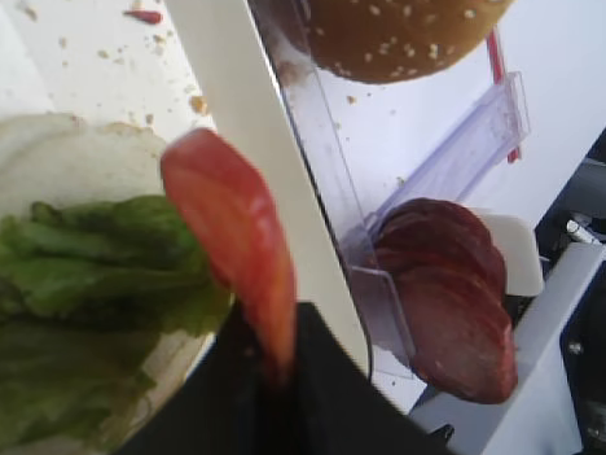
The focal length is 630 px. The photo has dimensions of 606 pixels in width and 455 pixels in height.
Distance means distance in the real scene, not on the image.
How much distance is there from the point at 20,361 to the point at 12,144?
48 millimetres

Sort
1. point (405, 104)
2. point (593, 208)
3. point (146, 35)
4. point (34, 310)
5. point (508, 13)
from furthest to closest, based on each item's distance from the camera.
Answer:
point (593, 208)
point (508, 13)
point (405, 104)
point (146, 35)
point (34, 310)

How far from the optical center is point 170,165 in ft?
0.346

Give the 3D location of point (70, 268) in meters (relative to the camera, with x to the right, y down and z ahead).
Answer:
(-0.050, 0.009, 0.134)

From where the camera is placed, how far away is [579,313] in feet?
1.274

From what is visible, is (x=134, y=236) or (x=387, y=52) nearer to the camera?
(x=134, y=236)

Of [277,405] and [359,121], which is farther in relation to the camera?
[359,121]

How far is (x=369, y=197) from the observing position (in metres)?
0.267

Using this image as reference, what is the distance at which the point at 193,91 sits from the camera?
189 millimetres

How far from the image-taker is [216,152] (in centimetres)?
10.5

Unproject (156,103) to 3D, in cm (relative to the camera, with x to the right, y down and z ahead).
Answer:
(-4.2, -3.6, 17.9)

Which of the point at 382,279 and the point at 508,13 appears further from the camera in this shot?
the point at 508,13

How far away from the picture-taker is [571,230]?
96.7 centimetres

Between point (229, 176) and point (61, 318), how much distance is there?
61mm

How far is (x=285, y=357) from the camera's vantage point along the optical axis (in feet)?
0.331

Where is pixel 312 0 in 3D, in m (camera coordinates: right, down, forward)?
(0.003, -0.064, 0.176)

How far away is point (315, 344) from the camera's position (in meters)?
0.099

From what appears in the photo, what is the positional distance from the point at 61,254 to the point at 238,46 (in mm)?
79

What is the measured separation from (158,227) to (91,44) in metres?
0.054

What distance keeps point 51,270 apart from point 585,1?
40.4 centimetres

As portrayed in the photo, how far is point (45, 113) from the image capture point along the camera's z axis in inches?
5.97

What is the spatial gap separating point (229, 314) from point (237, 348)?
0.53 inches

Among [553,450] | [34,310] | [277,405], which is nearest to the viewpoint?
[277,405]
